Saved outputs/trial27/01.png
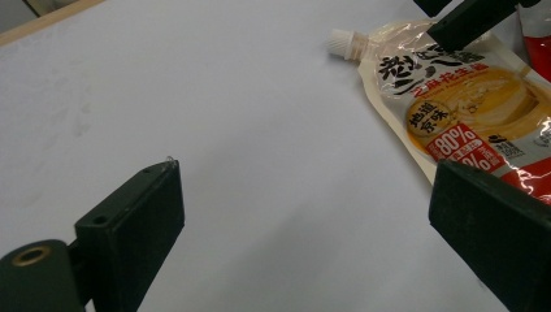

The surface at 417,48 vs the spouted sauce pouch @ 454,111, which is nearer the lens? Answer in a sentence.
Between the surface at 417,48 and the spouted sauce pouch @ 454,111, the one closer to the camera is the spouted sauce pouch @ 454,111.
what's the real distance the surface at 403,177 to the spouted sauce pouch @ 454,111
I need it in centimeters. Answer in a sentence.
The direct distance between the surface at 403,177 and the spouted sauce pouch @ 454,111 works out to 5 centimeters.
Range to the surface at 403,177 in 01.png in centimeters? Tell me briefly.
The depth of the surface at 403,177 in 01.png is 16 centimeters.
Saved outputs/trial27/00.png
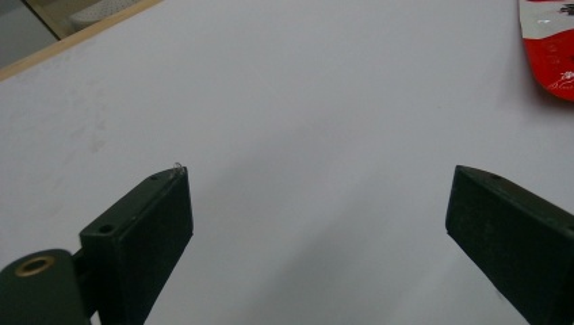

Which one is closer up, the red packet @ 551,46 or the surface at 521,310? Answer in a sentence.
Of the red packet @ 551,46 and the surface at 521,310, the shallower in depth is the surface at 521,310.
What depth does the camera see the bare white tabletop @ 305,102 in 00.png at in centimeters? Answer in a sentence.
The bare white tabletop @ 305,102 in 00.png is at a depth of 21 centimeters.
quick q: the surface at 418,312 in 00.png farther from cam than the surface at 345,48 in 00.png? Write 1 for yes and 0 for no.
0
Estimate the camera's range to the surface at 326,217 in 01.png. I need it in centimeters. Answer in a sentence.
The surface at 326,217 in 01.png appears at a camera distance of 15 centimeters.
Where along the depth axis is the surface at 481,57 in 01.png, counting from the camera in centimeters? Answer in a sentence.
The camera depth at the surface at 481,57 in 01.png is 17 centimeters.
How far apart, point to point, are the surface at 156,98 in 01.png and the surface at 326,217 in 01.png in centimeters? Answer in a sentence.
A string stretched from the surface at 156,98 in 01.png to the surface at 326,217 in 01.png would measure 16 centimeters.
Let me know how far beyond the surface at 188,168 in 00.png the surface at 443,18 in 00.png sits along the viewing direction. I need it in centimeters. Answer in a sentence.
With the surface at 188,168 in 00.png set to zero depth, the surface at 443,18 in 00.png sits at 4 centimeters.
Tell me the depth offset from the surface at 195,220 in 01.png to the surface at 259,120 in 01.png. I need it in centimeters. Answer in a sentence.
Taking the surface at 195,220 in 01.png as the reference, the surface at 259,120 in 01.png is farther away by 3 centimeters.
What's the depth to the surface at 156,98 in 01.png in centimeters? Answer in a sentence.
In camera coordinates, the surface at 156,98 in 01.png has a depth of 22 centimeters.
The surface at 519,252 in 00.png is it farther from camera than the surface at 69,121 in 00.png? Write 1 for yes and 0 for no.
0
